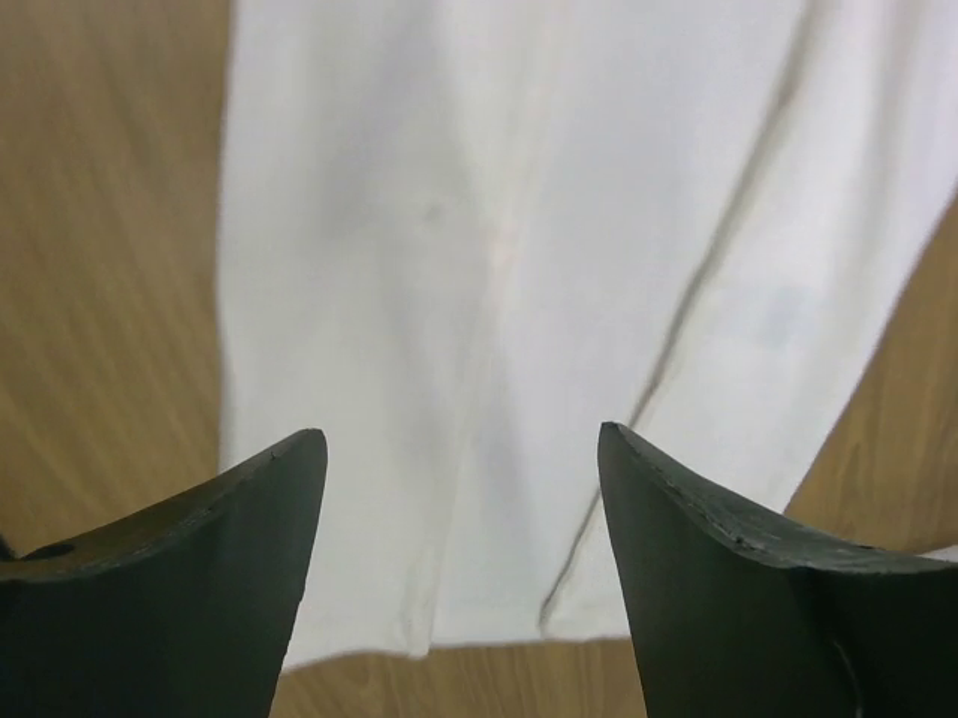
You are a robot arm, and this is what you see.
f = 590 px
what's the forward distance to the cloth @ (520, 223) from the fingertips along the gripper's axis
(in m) 0.103 meters
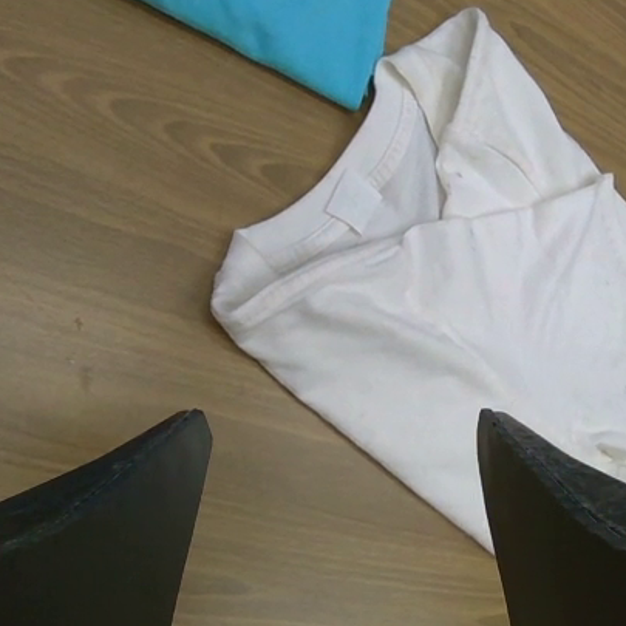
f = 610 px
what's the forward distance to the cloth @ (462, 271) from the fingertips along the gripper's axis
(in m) 0.182 meters
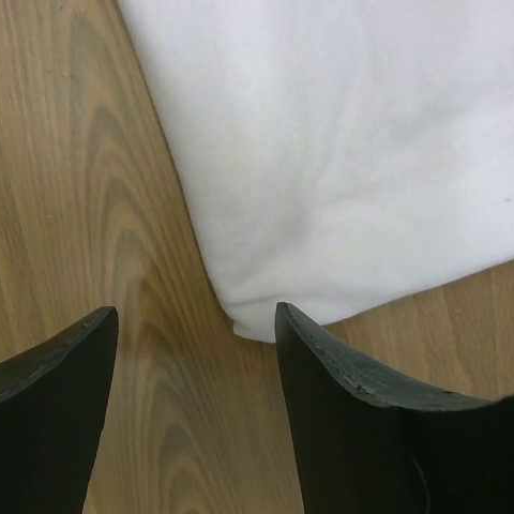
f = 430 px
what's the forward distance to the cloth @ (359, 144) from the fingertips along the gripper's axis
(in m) 0.048 meters
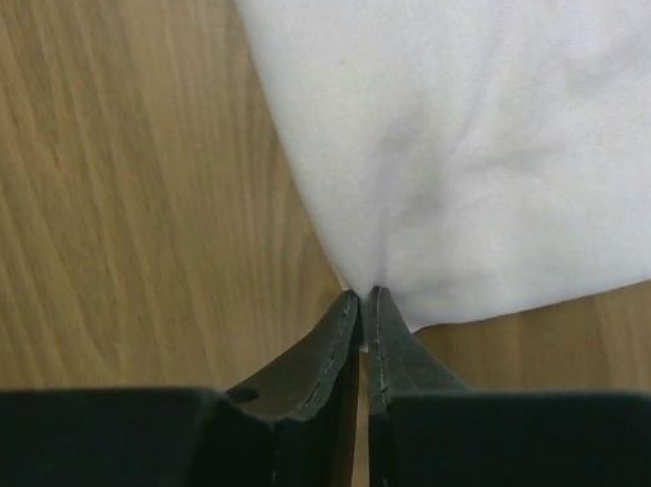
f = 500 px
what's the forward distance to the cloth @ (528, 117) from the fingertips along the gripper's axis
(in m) 0.035 meters
